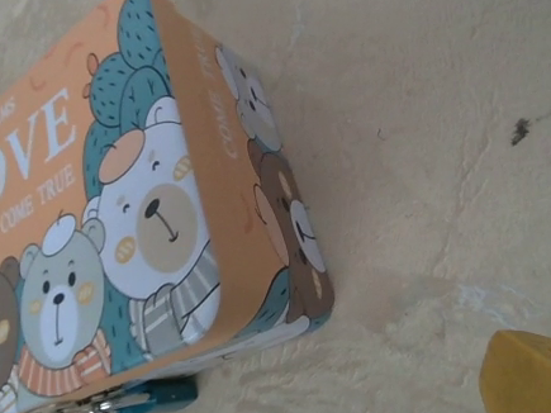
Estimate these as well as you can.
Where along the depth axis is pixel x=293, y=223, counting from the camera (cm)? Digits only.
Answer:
18.2
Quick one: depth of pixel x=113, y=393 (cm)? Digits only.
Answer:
18.1
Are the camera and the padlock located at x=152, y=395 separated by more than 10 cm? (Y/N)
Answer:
Y
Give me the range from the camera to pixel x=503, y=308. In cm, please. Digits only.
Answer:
15.9
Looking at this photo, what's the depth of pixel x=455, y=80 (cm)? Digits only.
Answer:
17.7
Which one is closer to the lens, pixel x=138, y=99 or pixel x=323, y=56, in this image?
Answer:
pixel x=138, y=99
